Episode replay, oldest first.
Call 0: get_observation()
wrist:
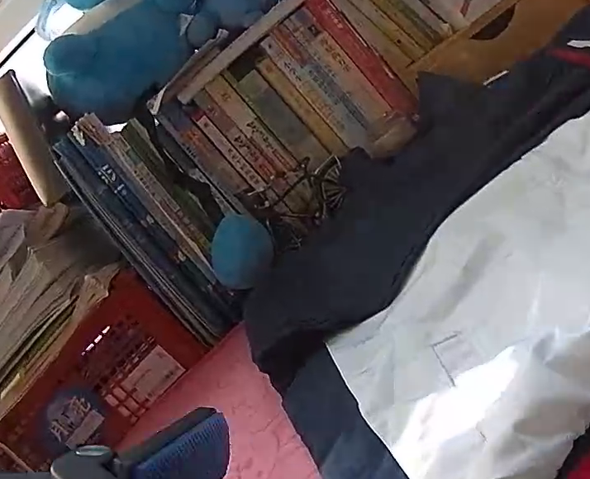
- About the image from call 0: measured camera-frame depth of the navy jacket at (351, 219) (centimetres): 56
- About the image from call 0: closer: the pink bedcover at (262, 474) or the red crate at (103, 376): pink bedcover
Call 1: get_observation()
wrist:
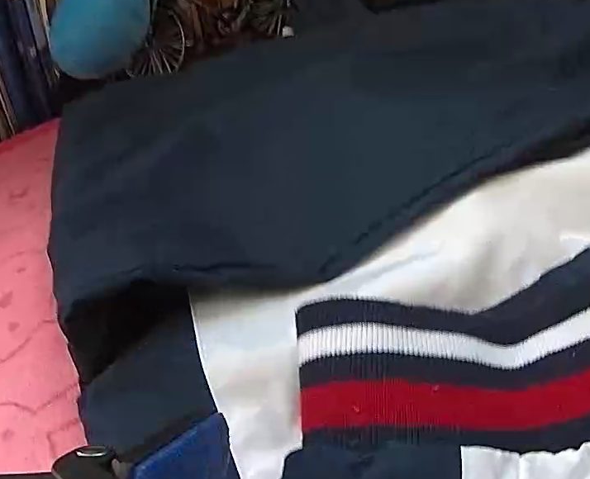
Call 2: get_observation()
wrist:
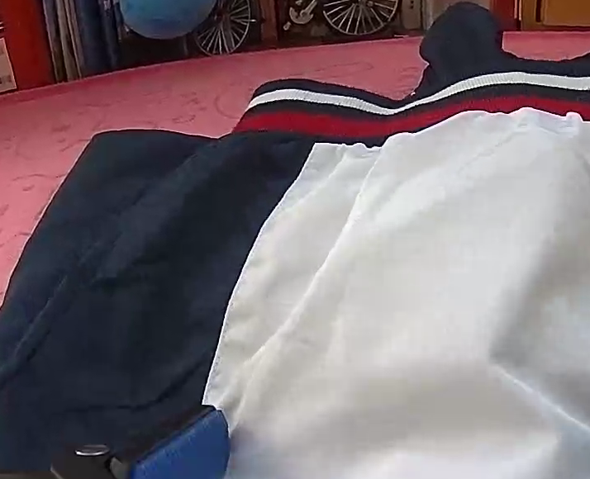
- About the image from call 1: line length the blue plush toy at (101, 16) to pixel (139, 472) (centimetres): 34
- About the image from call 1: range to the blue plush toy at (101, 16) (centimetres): 37
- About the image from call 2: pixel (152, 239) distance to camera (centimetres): 19
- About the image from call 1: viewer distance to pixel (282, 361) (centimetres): 20
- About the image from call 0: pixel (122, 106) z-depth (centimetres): 67
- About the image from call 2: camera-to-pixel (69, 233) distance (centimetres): 21
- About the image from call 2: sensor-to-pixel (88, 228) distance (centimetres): 21
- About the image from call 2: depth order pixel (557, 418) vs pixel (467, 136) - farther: pixel (467, 136)
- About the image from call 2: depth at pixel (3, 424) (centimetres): 14
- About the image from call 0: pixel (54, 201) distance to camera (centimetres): 65
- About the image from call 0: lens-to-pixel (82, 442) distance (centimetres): 68
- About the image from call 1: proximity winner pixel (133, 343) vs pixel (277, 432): pixel (277, 432)
